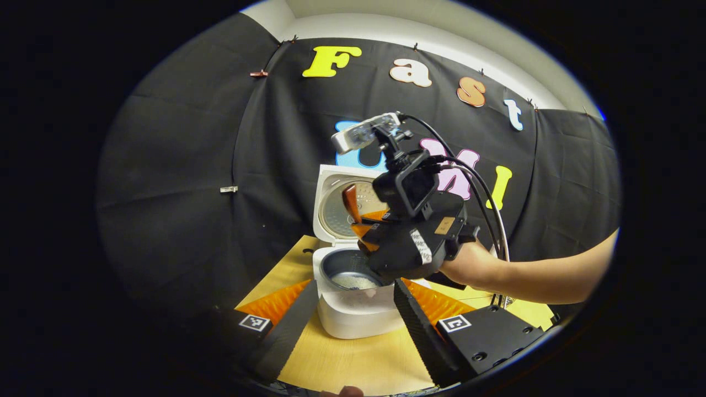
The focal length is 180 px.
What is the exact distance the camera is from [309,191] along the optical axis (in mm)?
816

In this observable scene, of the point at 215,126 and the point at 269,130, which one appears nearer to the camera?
the point at 215,126

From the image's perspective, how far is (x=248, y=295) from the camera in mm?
372

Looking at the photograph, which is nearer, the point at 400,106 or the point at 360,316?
the point at 360,316

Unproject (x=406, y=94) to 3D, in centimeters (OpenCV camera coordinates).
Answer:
(26.5, -60.6, 69.3)

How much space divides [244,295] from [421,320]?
118.3 cm

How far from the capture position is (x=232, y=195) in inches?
29.72

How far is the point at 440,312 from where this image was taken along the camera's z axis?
77mm

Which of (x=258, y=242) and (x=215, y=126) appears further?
(x=258, y=242)

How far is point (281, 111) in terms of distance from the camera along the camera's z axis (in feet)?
2.35

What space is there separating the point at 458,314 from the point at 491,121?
1147 mm

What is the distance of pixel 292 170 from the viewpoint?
0.79 m

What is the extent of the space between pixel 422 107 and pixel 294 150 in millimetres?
674

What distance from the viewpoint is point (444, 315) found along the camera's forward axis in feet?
0.24

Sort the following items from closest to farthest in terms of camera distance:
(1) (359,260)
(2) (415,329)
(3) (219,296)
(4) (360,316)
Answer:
(2) (415,329), (4) (360,316), (1) (359,260), (3) (219,296)

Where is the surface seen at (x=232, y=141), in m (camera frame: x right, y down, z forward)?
(-0.595, -0.337, 0.674)

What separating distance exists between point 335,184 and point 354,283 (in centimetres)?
33.5

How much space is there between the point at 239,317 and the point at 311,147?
0.80m

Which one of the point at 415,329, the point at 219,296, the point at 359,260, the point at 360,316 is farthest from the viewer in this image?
the point at 219,296

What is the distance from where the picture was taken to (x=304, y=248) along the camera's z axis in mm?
737

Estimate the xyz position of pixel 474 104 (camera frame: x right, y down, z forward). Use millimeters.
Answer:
(684, -628, 673)

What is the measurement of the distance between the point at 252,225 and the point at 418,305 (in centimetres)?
94.7

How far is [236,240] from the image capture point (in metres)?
0.81
